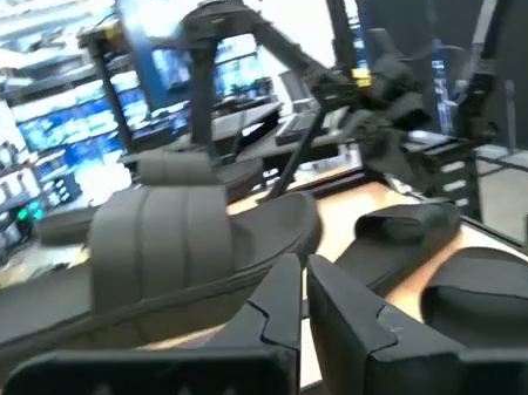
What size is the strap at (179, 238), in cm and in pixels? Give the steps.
Physical size: about 8.7 cm
Edge pixels: (92, 254), (230, 230)
Apparent size = sqrt((230 - 92)^2 + (254 - 230)^2) = 140 px
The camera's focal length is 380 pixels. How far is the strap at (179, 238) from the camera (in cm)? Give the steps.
Depth = focal length * physical size / apparent size = 380 * 8.7 / 140 = 23.6 cm
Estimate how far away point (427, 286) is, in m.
0.342
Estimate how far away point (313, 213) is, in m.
0.253
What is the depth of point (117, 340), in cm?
23.8
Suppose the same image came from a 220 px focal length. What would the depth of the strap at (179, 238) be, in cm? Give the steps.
Depth = focal length * physical size / apparent size = 220 * 8.7 / 140 = 13.7 cm
